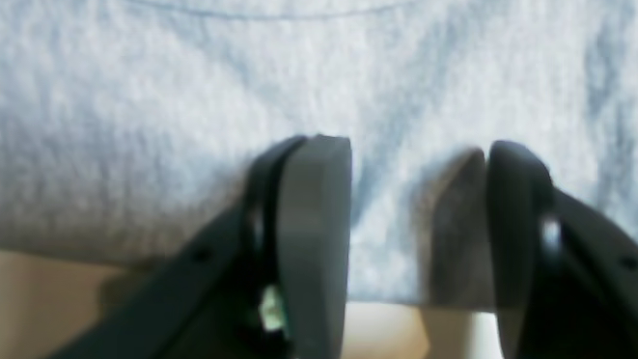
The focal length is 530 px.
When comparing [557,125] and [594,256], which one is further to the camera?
[557,125]

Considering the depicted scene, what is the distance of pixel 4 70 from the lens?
0.117 meters

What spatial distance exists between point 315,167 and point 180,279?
1.04 inches

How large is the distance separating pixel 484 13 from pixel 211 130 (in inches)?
2.52

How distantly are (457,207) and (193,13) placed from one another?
0.227 ft

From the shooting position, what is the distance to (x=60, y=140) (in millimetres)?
118

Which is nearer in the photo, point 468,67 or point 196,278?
point 196,278

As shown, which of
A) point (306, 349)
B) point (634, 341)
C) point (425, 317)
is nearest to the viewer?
point (634, 341)

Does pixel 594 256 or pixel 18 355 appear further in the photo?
pixel 18 355

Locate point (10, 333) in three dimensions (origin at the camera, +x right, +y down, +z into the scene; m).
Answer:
(-0.063, 0.032, 0.120)

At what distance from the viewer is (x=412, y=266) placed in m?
0.120

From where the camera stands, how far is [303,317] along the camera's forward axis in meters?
0.086

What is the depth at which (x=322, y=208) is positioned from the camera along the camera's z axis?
8.4 centimetres

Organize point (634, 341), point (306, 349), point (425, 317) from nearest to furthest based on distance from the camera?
point (634, 341) → point (306, 349) → point (425, 317)

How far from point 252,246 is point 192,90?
46 mm

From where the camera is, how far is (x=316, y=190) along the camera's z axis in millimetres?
85

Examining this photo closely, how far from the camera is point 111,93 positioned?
0.386ft

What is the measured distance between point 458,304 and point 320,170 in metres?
0.056

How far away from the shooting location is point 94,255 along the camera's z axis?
0.390 feet

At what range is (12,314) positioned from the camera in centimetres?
11.9

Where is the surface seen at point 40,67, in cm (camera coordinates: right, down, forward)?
(-5.3, -2.2, 11.7)

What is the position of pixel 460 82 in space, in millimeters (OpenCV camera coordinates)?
(32, -22, 116)

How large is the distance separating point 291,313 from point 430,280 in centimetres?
4.6
